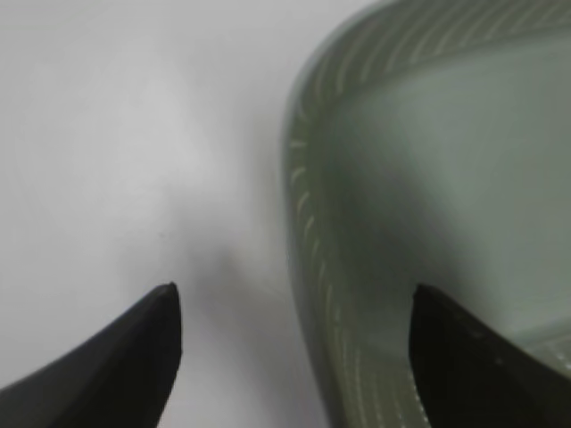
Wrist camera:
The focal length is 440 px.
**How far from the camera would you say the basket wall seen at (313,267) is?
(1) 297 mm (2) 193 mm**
2

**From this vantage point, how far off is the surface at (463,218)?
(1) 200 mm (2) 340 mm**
1

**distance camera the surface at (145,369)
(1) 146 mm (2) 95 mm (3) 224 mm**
2

